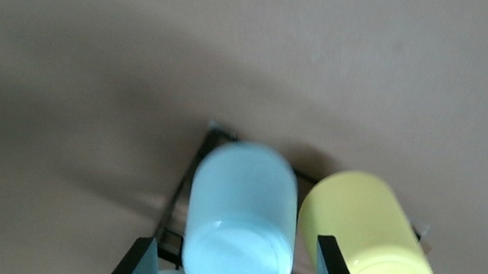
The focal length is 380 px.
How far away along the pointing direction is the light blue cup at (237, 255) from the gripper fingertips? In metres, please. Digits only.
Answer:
0.031
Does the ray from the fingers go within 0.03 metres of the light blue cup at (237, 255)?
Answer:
Yes
